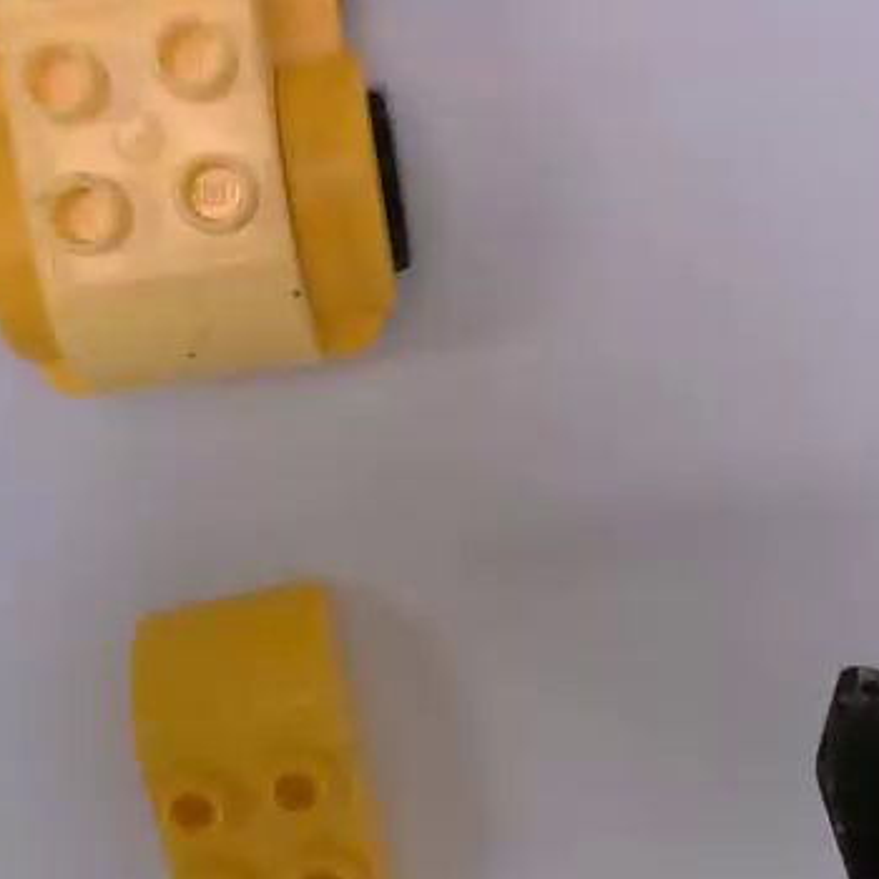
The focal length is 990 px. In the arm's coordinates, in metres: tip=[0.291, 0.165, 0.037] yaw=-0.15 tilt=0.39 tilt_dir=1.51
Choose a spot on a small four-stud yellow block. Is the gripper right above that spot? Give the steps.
Small four-stud yellow block: at (267, 764)
Going straight down, the gripper lands at: (363, 545)
Gap right in the picture ≈ -0.014 m
Gap up in the picture ≈ -0.028 m
Picture right, in the arm's axes = (cos(yaw), sin(yaw)) = (cos(-0.15), sin(-0.15)) = (0.989, -0.149)
Picture up, in the arm's axes = (-sin(yaw), cos(yaw)) = (0.149, 0.989)
Move = gap right * picture right + gap up * picture up = -0.014 * (0.989, -0.149) + (-0.028) * (0.149, 0.989) = (-0.018, -0.026) m
Goal = tip + move = (0.291, 0.165) + (-0.018, -0.026) = (0.273, 0.139) m
Distance to move = sqrt((-0.018)^2 + (-0.026)^2) = 0.032 m
Lined up (within 0.02 m)? 0.032 >= 0.02, so no
